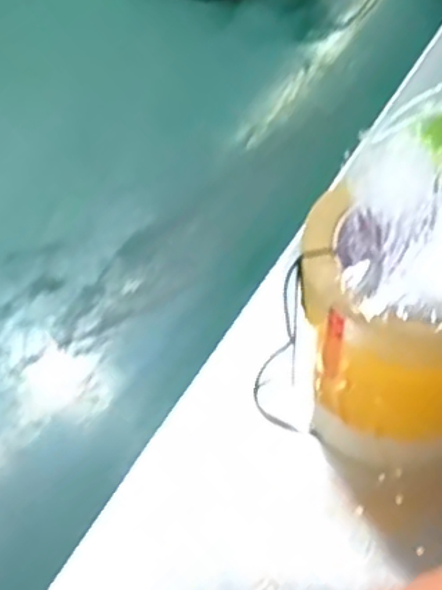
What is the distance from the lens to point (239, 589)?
14.59 inches

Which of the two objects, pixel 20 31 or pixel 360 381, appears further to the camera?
pixel 20 31

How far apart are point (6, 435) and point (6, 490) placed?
0.03 meters

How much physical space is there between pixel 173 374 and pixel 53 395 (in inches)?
2.76

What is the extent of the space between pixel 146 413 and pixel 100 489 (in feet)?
0.17

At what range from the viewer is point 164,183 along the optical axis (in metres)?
0.58

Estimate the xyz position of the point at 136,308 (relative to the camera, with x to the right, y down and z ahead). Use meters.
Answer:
(-0.051, 0.009, 0.505)

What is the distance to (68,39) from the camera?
27.71 inches

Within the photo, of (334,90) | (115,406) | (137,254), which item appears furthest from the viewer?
(334,90)

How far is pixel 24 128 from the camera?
2.225 feet

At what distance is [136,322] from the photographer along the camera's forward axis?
49.9 cm

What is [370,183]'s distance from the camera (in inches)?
14.20

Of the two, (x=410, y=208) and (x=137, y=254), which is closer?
(x=410, y=208)

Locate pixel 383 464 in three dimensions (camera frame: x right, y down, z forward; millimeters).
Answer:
(84, 88, 408)

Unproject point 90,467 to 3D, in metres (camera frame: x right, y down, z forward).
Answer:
(-0.072, 0.097, 0.453)

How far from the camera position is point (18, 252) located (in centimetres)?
53.5

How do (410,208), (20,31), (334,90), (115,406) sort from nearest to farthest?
(410,208) → (115,406) → (334,90) → (20,31)

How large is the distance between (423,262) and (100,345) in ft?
0.74

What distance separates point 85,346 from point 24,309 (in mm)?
47

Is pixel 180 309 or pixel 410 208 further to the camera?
pixel 180 309

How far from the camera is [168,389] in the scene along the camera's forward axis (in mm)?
482

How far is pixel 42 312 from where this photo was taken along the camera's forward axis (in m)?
0.50

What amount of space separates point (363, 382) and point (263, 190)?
0.725ft
